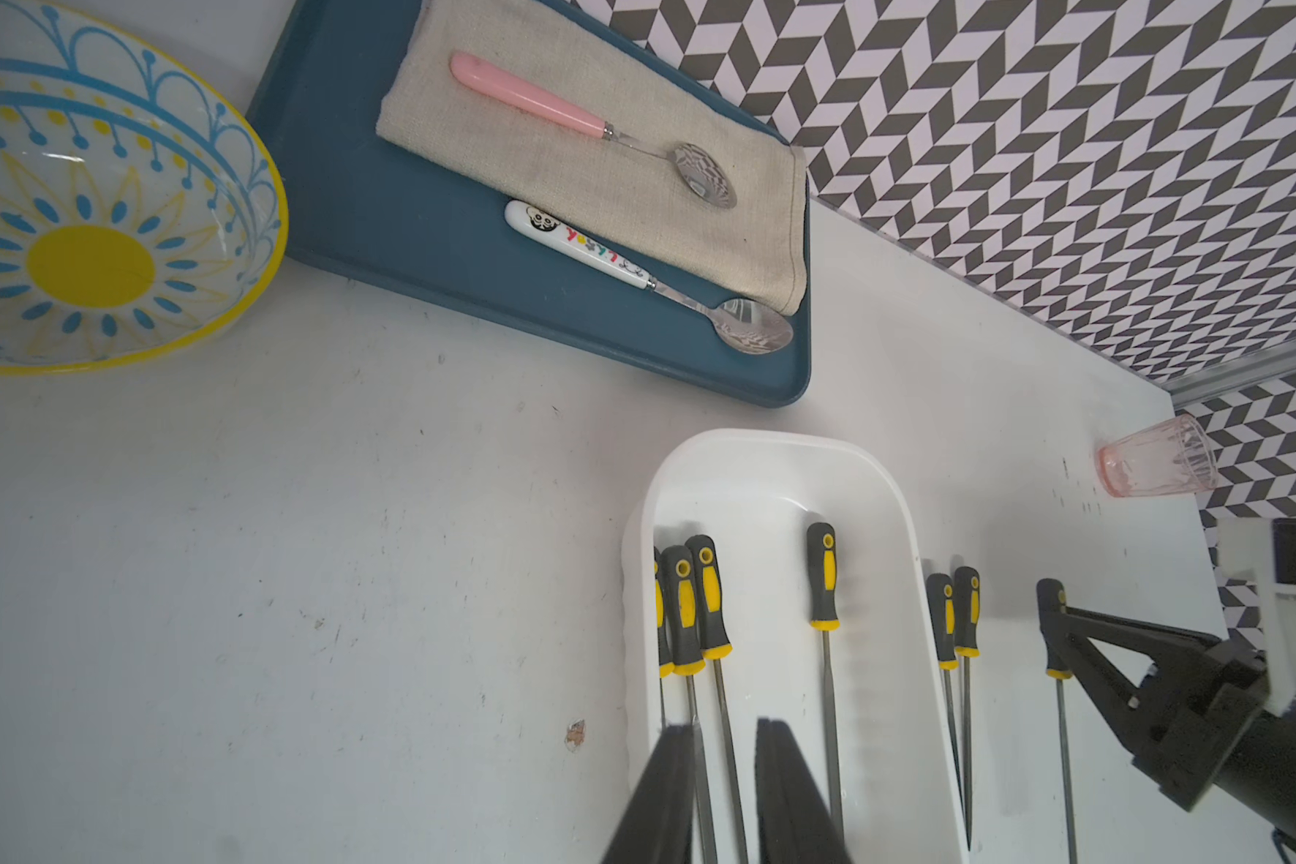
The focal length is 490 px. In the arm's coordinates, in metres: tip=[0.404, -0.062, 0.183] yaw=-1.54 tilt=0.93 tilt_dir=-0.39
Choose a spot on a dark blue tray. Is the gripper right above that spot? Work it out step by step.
Dark blue tray: at (394, 222)
Spot straight below the gripper: (519, 673)
Offset right in the picture ~ -0.089 m
Offset up in the picture ~ 0.214 m
Picture right, in the arm's axes = (cos(yaw), sin(yaw)) = (cos(-1.54), sin(-1.54)) = (0.031, -1.000)
Picture up, in the arm's axes = (-sin(yaw), cos(yaw)) = (1.000, 0.031)
Move = offset right * picture right + offset up * picture up = -0.089 * (0.031, -1.000) + 0.214 * (1.000, 0.031) = (0.211, 0.096) m
Goal = tip + move = (0.404, -0.062) + (0.211, 0.096) = (0.615, 0.034) m
Distance to move = sqrt(0.211**2 + 0.096**2) = 0.232 m
Lined up (within 0.02 m)? 0.232 >= 0.02, so no
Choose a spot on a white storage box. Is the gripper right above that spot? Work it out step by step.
White storage box: at (745, 487)
Spot straight below the gripper: (519, 673)
Offset right in the picture ~ 0.130 m
Offset up in the picture ~ 0.102 m
Picture right, in the arm's axes = (cos(yaw), sin(yaw)) = (cos(-1.54), sin(-1.54)) = (0.031, -1.000)
Picture up, in the arm's axes = (-sin(yaw), cos(yaw)) = (1.000, 0.031)
Move = offset right * picture right + offset up * picture up = 0.130 * (0.031, -1.000) + 0.102 * (1.000, 0.031) = (0.106, -0.127) m
Goal = tip + move = (0.404, -0.062) + (0.106, -0.127) = (0.510, -0.189) m
Distance to move = sqrt(0.106**2 + (-0.127)**2) = 0.165 m
Lined up (within 0.02 m)? 0.165 >= 0.02, so no
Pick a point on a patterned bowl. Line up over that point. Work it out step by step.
Patterned bowl: at (121, 194)
Spot straight below the gripper: (519, 673)
Offset right in the picture ~ -0.185 m
Offset up in the picture ~ 0.184 m
Picture right, in the arm's axes = (cos(yaw), sin(yaw)) = (cos(-1.54), sin(-1.54)) = (0.031, -1.000)
Picture up, in the arm's axes = (-sin(yaw), cos(yaw)) = (1.000, 0.031)
Move = offset right * picture right + offset up * picture up = -0.185 * (0.031, -1.000) + 0.184 * (1.000, 0.031) = (0.178, 0.191) m
Goal = tip + move = (0.404, -0.062) + (0.178, 0.191) = (0.582, 0.129) m
Distance to move = sqrt(0.178**2 + 0.191**2) = 0.261 m
Lined up to begin with (within 0.02 m)? 0.261 >= 0.02, so no
